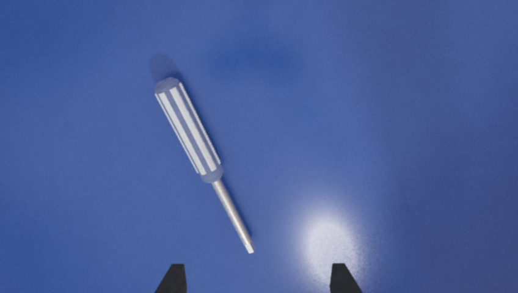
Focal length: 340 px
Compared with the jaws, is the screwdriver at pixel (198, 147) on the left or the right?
Left.
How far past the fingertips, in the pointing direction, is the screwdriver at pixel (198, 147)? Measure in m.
0.115 m.
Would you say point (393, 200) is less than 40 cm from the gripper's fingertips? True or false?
True.
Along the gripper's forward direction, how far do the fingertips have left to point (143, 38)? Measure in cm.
13.1 cm.
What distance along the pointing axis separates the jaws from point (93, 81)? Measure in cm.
13.0 cm.
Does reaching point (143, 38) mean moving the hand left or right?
Left.
